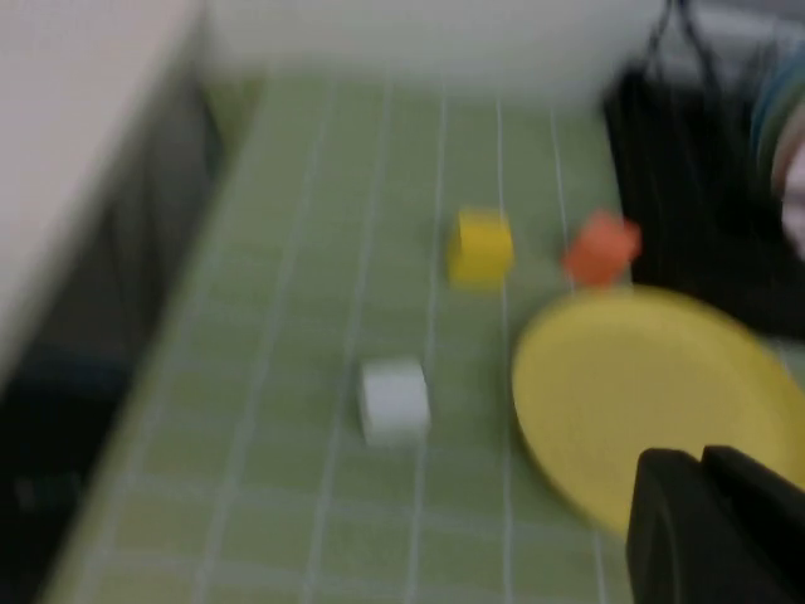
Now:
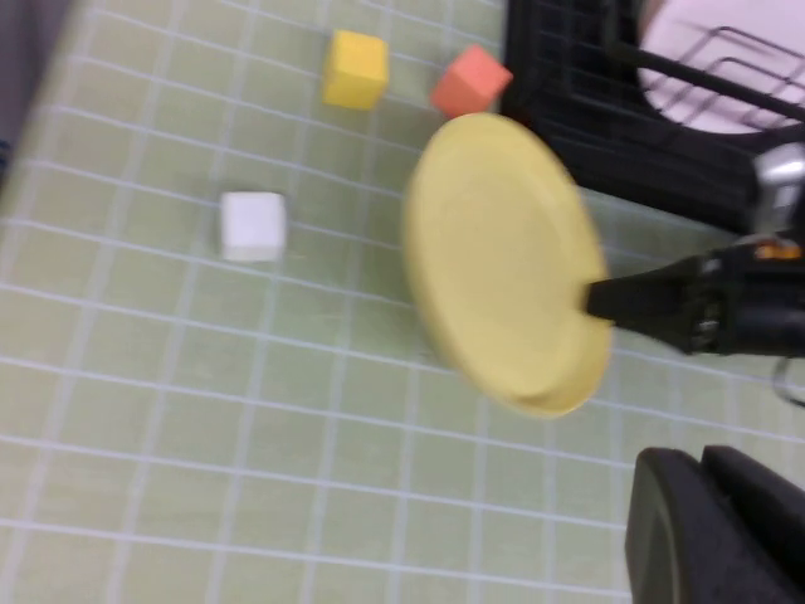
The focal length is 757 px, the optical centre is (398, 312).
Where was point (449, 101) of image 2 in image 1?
[579, 272]
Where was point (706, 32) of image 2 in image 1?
out of view
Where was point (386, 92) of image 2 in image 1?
[513, 270]
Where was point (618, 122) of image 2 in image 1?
[768, 275]
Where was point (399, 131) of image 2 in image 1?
[531, 305]
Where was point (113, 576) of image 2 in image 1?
out of view
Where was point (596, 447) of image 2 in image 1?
out of view
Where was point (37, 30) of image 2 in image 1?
[163, 263]
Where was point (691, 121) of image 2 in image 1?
out of view
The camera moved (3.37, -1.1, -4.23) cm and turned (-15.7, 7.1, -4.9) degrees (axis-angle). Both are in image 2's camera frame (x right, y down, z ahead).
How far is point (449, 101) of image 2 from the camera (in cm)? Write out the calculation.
Same point in image 1: (579, 272)
Lens distortion: small
Without the rotation = (579, 272) rotated by (15.7, -7.1, 4.9) degrees = (500, 71)
Disparity in x = 500 − 449 = 51 px
Pixels from centre = 500 − 398 = 102 px
Depth = (focal length × move right − pixels from centre × move ahead) ÷ disparity = (757 × 3.37 − 102 × (-4.23)) ÷ 51 = (2551.09 − (-431.46)) ÷ 51 = 2982.55 ÷ 51 = 58.5 cm
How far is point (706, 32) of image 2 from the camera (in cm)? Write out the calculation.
Same point in image 1: out of view, so can't triangulate
Depth by eye ≈ 57.5 cm
